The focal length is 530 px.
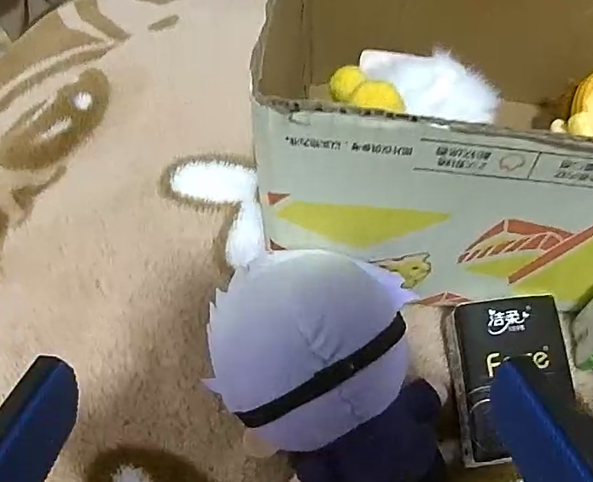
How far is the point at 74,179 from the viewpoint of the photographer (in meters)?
0.275

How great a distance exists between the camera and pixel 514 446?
0.096 m

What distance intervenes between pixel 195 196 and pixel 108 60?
0.483ft

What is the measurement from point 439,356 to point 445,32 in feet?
0.546

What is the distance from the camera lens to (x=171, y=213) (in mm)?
256

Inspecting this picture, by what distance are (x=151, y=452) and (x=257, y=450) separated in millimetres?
43

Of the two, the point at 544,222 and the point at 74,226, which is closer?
the point at 544,222

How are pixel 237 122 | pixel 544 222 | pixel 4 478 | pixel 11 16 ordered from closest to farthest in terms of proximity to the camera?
pixel 4 478 → pixel 544 222 → pixel 237 122 → pixel 11 16

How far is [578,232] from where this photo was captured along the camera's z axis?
0.549ft

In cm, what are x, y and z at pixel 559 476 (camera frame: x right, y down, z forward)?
(4.5, 4.1, 7.6)

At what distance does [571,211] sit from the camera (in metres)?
0.159

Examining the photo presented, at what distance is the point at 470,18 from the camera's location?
0.818 feet

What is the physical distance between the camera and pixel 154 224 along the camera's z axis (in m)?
0.254

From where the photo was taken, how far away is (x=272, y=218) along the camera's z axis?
18.2 cm

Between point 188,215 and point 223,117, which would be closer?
point 188,215

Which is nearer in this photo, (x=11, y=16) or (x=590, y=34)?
(x=590, y=34)

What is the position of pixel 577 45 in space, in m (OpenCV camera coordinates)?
(0.158, -0.107, 0.250)

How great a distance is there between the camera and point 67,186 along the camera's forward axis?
27.3 cm

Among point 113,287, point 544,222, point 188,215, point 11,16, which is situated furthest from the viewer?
point 11,16

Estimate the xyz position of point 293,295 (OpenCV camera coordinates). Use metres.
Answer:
(-0.001, 0.018, 0.173)

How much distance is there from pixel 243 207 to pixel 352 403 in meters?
0.122

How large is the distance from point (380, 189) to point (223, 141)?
14.1cm
